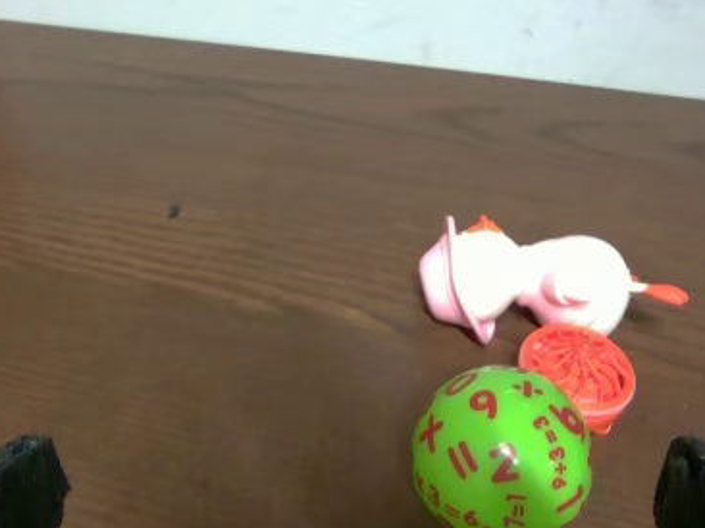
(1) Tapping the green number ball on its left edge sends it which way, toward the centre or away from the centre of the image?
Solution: away from the centre
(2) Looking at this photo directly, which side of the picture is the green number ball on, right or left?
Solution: right
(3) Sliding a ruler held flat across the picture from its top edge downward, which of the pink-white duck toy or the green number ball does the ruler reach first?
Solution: the pink-white duck toy
